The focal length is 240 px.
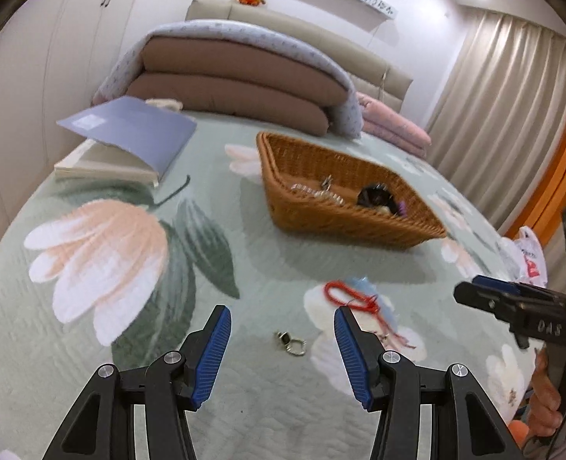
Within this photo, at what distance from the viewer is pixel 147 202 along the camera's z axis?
0.24 m

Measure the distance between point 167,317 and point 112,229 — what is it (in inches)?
4.47

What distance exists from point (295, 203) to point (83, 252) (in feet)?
0.68

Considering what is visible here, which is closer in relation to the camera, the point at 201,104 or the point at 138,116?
the point at 138,116

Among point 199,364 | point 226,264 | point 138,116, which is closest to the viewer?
point 199,364

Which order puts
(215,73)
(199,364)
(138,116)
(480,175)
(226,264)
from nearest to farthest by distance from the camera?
1. (199,364)
2. (226,264)
3. (138,116)
4. (215,73)
5. (480,175)

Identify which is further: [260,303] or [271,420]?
[260,303]

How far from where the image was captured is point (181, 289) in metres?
0.18

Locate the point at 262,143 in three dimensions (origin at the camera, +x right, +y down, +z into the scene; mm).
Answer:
(-27, -114, 299)

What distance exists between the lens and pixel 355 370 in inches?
2.92

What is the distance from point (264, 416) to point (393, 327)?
0.16m

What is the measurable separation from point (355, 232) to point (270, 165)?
0.432 feet

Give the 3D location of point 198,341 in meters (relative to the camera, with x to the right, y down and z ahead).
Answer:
(-0.033, 0.043, 0.083)

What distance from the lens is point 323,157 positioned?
0.39 m

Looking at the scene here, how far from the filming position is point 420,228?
27.8 centimetres

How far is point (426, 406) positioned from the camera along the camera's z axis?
0.483ft

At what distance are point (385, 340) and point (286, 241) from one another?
14.9 cm

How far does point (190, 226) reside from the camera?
235mm

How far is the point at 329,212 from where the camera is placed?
0.23 metres

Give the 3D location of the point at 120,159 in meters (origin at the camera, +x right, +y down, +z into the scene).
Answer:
(-0.223, -0.103, 0.267)

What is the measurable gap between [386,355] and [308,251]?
0.20 metres

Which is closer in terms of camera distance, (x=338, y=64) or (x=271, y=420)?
(x=271, y=420)

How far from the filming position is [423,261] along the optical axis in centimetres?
34.0
